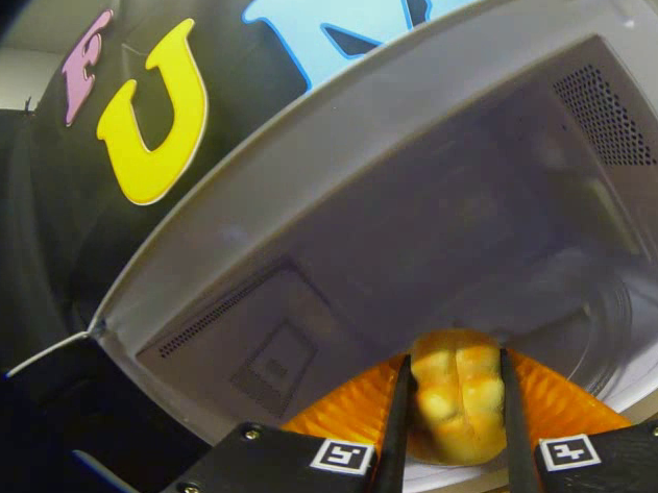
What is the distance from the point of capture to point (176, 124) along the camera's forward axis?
51.1cm

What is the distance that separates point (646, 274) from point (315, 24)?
511mm

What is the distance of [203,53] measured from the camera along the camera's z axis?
472mm

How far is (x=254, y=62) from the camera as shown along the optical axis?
0.439 metres

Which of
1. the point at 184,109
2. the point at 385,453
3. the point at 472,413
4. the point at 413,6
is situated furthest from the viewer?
the point at 184,109

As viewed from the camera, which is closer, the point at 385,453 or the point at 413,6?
the point at 385,453

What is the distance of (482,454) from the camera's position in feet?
0.306

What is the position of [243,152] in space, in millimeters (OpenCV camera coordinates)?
(-31, -34, 111)

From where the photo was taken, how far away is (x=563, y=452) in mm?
50

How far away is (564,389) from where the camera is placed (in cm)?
8.4

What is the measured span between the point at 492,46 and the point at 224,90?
488 mm

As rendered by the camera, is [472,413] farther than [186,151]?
No

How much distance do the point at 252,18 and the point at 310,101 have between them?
0.502 meters

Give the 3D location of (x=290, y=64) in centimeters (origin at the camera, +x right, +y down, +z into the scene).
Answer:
(-7.8, -28.4, 42.1)

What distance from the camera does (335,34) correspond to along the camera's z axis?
386 mm

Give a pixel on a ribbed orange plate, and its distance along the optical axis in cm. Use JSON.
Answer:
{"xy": [557, 403], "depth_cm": 7.7}

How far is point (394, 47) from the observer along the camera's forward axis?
0.088 metres

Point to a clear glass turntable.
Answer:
(615, 322)

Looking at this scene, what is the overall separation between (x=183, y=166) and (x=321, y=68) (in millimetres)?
282
